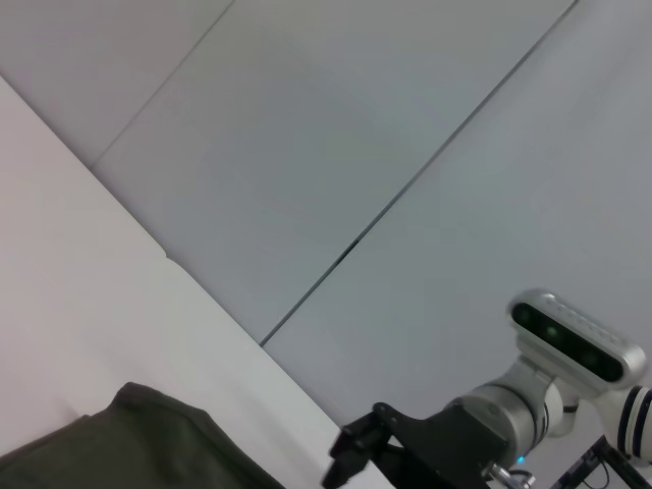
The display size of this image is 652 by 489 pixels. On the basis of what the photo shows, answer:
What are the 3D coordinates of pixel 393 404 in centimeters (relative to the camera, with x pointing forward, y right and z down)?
(79.6, 9.6, 20.0)

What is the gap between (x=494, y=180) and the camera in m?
0.780

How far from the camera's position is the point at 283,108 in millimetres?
853

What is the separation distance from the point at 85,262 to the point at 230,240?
0.260 m

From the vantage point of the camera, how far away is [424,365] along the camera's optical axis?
790 mm

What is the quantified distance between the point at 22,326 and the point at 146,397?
0.116 metres

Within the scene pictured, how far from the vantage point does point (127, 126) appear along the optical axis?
35.99 inches

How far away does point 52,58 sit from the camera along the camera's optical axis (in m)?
0.949

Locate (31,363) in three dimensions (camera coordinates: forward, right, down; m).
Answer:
(0.418, -0.192, 0.077)

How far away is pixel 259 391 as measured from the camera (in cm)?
69.8

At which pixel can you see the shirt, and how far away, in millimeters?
(123, 448), 360 millimeters

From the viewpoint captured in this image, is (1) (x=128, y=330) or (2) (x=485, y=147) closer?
(1) (x=128, y=330)

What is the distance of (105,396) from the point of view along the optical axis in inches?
17.75

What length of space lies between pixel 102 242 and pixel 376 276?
13.34 inches

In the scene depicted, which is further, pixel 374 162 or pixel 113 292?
pixel 374 162

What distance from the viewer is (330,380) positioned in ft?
2.684

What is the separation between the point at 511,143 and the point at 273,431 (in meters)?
0.452

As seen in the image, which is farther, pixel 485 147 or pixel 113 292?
pixel 485 147
